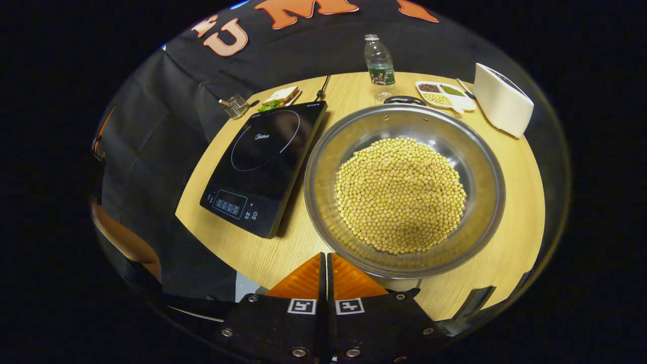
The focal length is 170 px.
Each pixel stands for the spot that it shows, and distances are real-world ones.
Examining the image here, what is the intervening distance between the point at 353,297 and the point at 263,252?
0.225 m

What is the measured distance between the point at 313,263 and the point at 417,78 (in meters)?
0.660

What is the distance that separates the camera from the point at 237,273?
3.200 ft

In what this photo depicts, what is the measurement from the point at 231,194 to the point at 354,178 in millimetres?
228

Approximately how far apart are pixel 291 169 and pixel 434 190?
22.5 cm

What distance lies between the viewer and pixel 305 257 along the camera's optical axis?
0.731 feet

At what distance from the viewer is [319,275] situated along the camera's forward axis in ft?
0.310

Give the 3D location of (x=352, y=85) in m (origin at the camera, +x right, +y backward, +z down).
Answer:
(0.094, -0.436, -0.378)

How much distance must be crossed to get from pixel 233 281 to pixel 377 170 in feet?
4.546

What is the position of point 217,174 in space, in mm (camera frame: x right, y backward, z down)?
(-254, -325, -31)

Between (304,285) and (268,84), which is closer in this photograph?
(304,285)

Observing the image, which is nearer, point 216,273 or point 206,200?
point 206,200

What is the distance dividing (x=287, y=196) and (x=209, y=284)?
3.787 feet

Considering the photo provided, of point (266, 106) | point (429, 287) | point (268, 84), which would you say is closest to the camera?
point (429, 287)

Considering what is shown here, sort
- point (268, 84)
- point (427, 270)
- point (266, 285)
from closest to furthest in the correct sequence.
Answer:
point (427, 270) < point (266, 285) < point (268, 84)

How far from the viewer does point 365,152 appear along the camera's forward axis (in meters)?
0.254

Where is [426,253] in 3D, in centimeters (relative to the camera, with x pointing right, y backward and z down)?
(12.5, -15.3, 9.4)

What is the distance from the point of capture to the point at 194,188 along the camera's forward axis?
0.421 meters

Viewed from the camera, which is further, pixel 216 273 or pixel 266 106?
pixel 216 273

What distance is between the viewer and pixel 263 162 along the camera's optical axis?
28.7 centimetres

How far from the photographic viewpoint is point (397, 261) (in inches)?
6.19

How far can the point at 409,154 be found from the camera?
0.750 ft

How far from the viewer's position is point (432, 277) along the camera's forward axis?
0.480 feet
